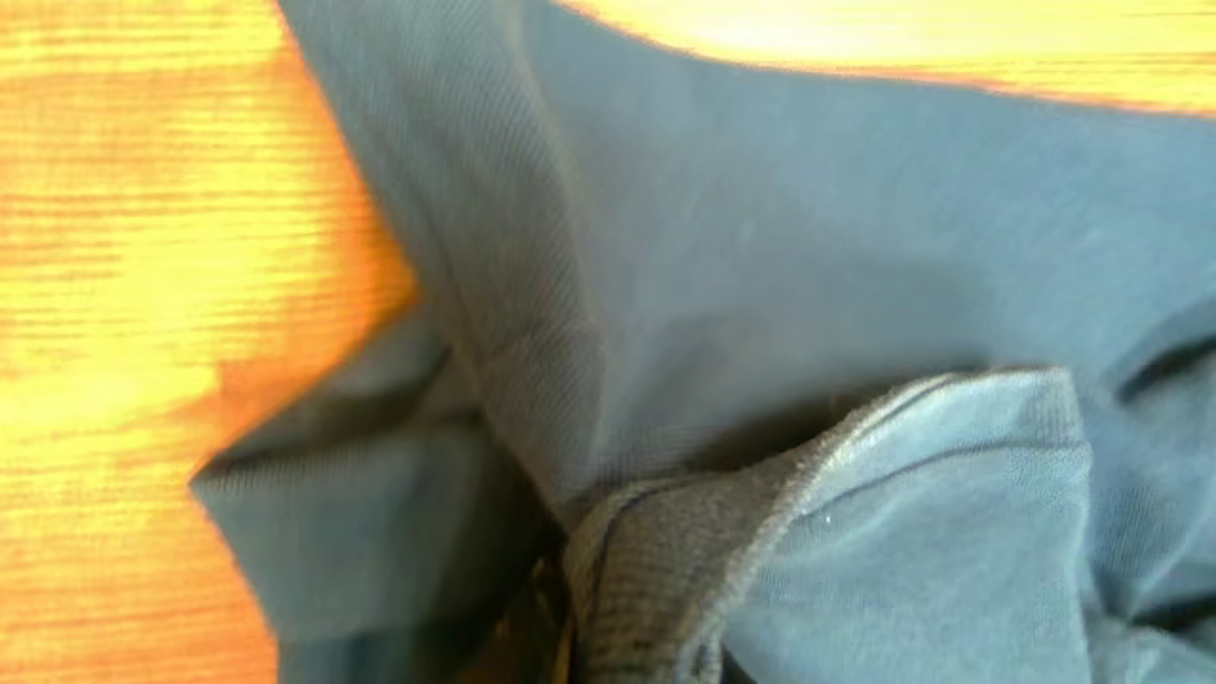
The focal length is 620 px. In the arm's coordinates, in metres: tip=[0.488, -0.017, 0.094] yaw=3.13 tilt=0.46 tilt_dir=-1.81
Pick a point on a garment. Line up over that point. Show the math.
Garment: at (804, 348)
Where the gripper would land: (573, 457)
Offset right in the image ≈ 0.076 m
Offset up in the image ≈ 0.032 m
Image right, in the arm's axes = (cos(yaw), sin(yaw)) = (cos(3.13), sin(3.13)) = (-1.000, 0.012)
Image up, in the arm's axes = (-sin(yaw), cos(yaw)) = (-0.012, -1.000)
Move = offset right * image right + offset up * image up = 0.076 * (-1.000, 0.012) + 0.032 * (-0.012, -1.000) = (-0.076, -0.031) m
New position = tip + move = (0.488, -0.017) + (-0.076, -0.031) = (0.412, -0.048) m
Distance to move = sqrt((-0.076)^2 + (-0.031)^2) = 0.082 m
Lined up to begin with (within 0.02 m)? 0.082 >= 0.02, so no
